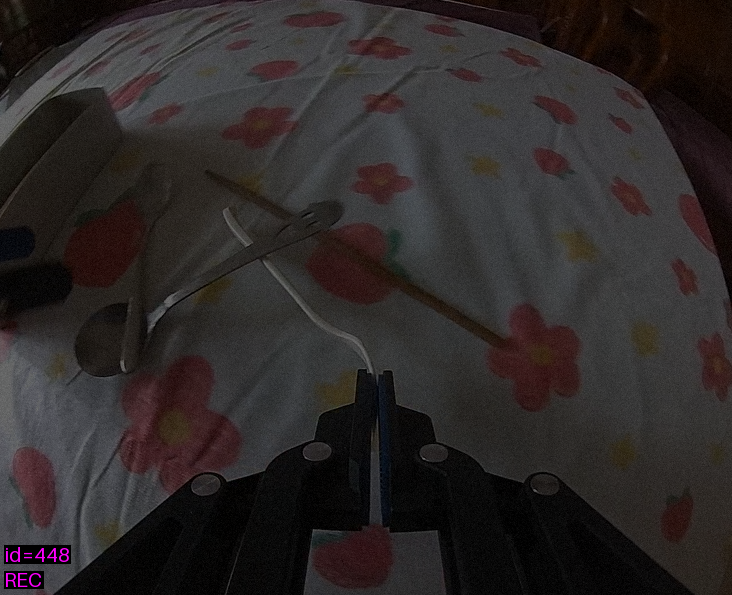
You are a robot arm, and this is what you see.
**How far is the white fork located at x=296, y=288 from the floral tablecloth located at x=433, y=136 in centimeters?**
15.5cm

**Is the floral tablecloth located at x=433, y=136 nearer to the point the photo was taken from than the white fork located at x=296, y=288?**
no

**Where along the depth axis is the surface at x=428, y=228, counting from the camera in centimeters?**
19.9cm

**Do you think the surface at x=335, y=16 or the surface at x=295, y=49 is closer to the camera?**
the surface at x=295, y=49

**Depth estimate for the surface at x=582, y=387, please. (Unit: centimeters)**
15.7cm

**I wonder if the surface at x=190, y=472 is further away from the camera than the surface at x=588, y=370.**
no

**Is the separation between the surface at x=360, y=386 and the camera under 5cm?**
no

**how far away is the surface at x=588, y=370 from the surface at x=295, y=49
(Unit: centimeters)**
39.4cm

